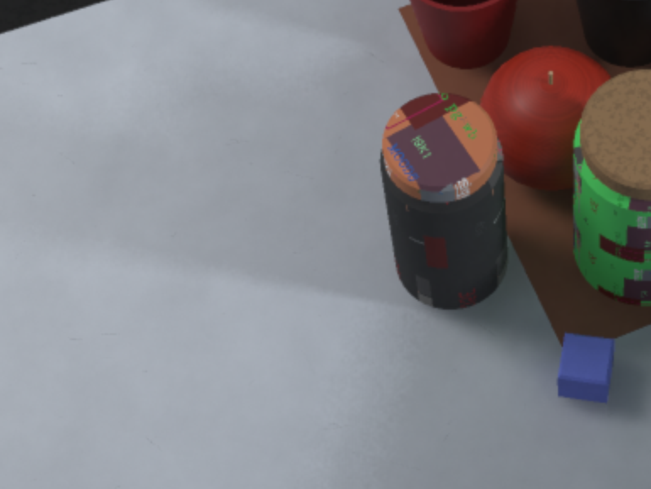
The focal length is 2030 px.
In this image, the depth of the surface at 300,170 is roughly 118.5 cm.
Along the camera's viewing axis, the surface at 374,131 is 119.2 cm out.
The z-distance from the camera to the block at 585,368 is 107.9 cm.
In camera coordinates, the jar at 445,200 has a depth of 102.1 cm.
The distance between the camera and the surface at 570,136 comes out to 110.2 cm.
